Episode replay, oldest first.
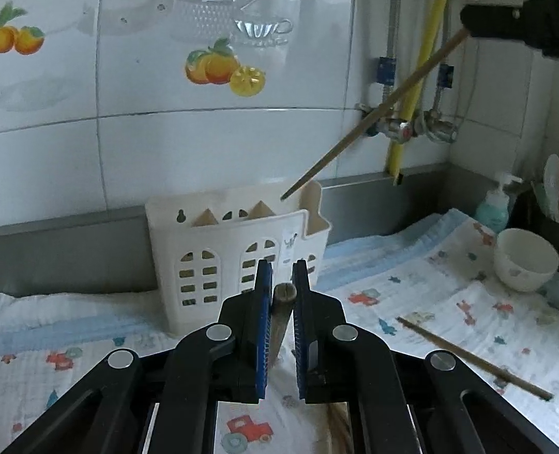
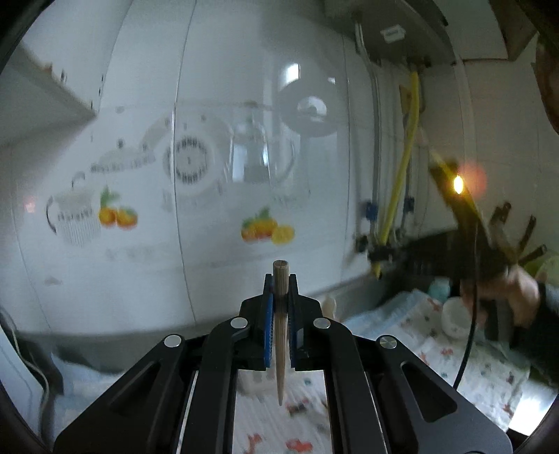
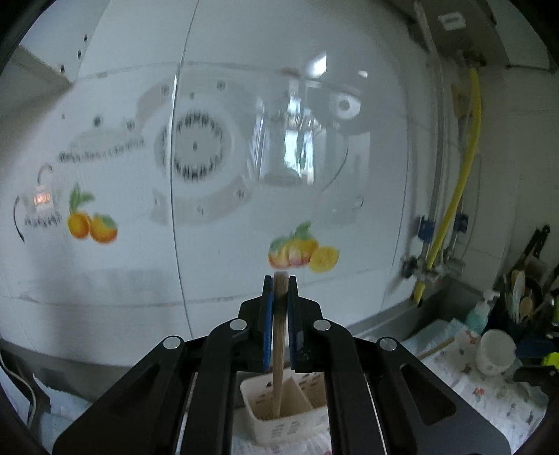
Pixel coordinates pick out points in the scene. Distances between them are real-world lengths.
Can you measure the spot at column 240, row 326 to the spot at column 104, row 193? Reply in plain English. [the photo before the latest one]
In the real scene, the spot at column 240, row 326 and the spot at column 104, row 193 are separated by 288 mm, point to point.
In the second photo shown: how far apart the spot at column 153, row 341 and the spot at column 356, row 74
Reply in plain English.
As the crow flies, the spot at column 153, row 341 to the spot at column 356, row 74 is 674 mm.
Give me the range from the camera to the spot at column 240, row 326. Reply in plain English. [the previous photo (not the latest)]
The depth of the spot at column 240, row 326 is 76 mm.
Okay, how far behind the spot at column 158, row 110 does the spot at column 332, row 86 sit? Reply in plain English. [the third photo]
The spot at column 332, row 86 sits deeper in the scene than the spot at column 158, row 110, by 59 mm.
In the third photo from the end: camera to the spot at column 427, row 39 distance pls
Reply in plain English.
The spot at column 427, row 39 has a depth from the camera of 386 mm.
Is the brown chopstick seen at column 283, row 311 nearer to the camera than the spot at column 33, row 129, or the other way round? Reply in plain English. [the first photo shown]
Of the brown chopstick seen at column 283, row 311 and the spot at column 33, row 129, the one nearer the lens is the brown chopstick seen at column 283, row 311.
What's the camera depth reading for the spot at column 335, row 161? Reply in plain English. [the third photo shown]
The estimated depth of the spot at column 335, row 161 from the camera is 240 mm.
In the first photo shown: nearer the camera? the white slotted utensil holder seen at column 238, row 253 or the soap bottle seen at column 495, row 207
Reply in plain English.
Of the white slotted utensil holder seen at column 238, row 253 and the soap bottle seen at column 495, row 207, nearest the camera position is the white slotted utensil holder.
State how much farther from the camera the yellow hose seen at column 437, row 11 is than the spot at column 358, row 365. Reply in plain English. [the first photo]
The difference in camera distance, the yellow hose seen at column 437, row 11 minus the spot at column 358, row 365, is 278 mm.
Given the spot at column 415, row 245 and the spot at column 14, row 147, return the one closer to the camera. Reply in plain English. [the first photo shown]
Measured from the camera, the closer of the spot at column 415, row 245 and the spot at column 14, row 147 is the spot at column 14, row 147.
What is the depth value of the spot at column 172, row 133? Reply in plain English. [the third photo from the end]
The camera's distance to the spot at column 172, row 133 comes out to 333 mm.
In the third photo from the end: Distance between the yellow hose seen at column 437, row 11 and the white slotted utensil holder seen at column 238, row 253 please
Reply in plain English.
The yellow hose seen at column 437, row 11 and the white slotted utensil holder seen at column 238, row 253 sit about 440 mm from each other.
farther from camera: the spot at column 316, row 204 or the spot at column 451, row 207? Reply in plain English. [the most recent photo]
Out of the spot at column 316, row 204 and the spot at column 451, row 207, the one further from the camera is the spot at column 451, row 207.
